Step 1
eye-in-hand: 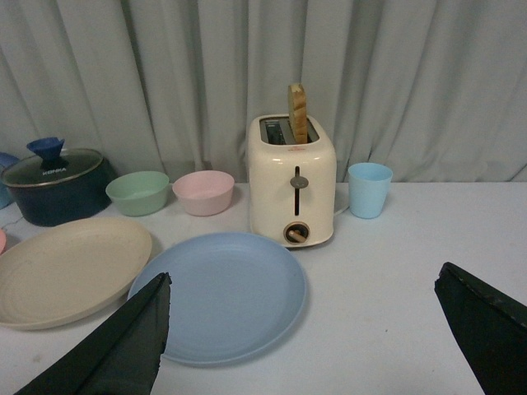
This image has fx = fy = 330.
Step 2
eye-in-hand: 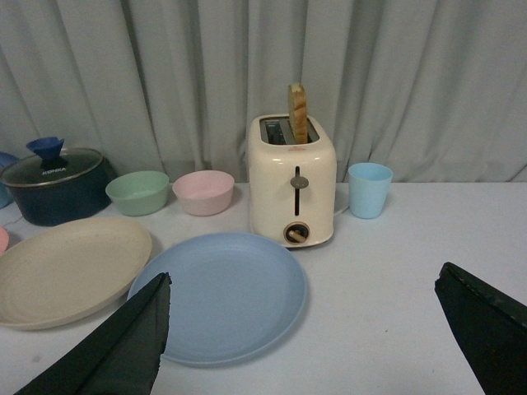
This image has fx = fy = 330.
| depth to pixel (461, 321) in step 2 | 8.9 centimeters |
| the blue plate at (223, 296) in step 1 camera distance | 43.1 centimeters |
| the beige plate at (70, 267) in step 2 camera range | 48.3 centimeters |
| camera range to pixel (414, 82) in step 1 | 58.3 centimeters |
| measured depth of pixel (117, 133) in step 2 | 64.3 centimeters |
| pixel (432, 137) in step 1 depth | 65.4 centimeters |
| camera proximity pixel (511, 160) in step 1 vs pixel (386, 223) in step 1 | pixel (386, 223) in step 1 |
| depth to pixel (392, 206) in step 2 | 63.2 centimeters |
